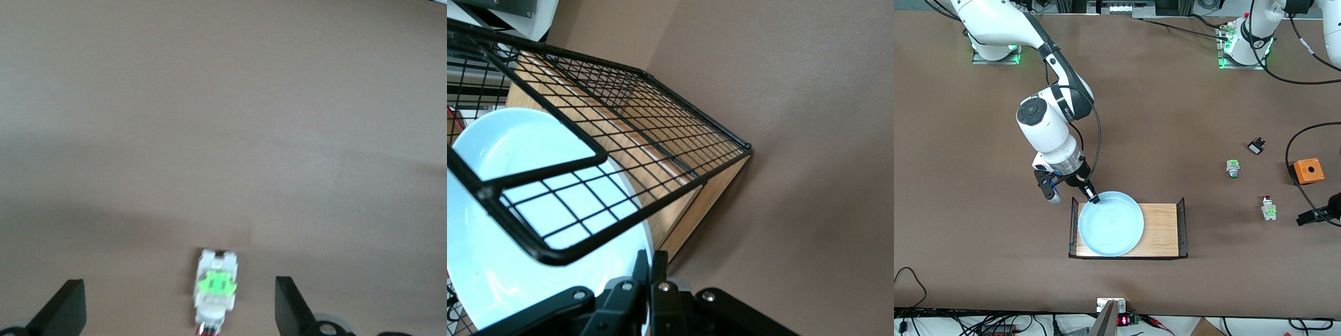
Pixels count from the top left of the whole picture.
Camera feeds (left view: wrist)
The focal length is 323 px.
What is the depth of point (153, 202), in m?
0.320
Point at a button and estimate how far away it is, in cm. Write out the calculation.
Pixel: (215, 293)
Endpoints: (194, 292), (235, 297)
Size in pixels = sqrt((235 - 194)^2 + (297 - 292)^2) = 41 px
Real size: about 4.0 cm
Depth = focal length * real size / size in pixels = 323 * 4.0 / 41 = 31.5 cm
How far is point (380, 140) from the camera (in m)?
0.343
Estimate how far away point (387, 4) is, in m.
0.339
